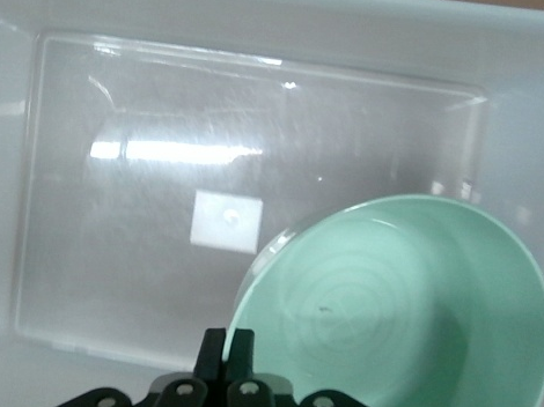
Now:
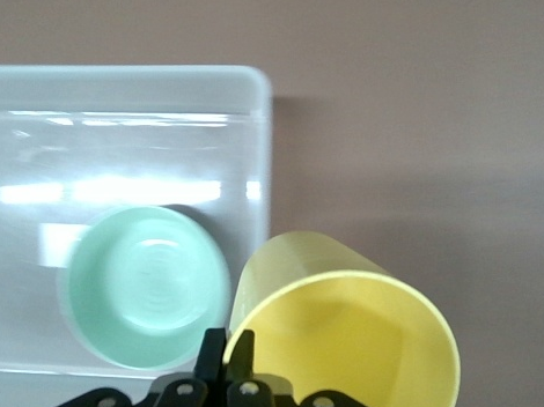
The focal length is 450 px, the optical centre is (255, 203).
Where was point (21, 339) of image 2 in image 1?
[153, 326]
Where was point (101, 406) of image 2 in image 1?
on the gripper
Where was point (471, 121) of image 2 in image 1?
out of view
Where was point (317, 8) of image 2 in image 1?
out of view
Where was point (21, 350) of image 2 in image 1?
[151, 339]
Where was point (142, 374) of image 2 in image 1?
hidden
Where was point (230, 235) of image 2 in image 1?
hidden
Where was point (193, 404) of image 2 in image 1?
on the gripper
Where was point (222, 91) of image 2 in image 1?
[505, 57]
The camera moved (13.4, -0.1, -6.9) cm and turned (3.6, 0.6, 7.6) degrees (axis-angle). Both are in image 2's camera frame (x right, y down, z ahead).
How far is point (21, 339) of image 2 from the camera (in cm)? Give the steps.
Match in image 1: (153, 326)
Lens distortion: small
Corrected for the turn = (153, 326) rotated by (-3.6, -0.6, -7.6) degrees = (165, 370)
Disparity in x = 165 - 21 = 144 px
Pixels from centre = 165 - 255 = -90 px
Depth = (focal length * move right - pixels from centre * move ahead) / disparity = (450 * 13.4 - (-90) * (-6.9)) / 144 = (6030 - 621) / 144 = 5409 / 144 = 37.6 cm
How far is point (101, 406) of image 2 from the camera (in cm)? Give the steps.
Match in image 1: it moves with the camera, so can't triangulate
Depth by eye: about 10.8 cm
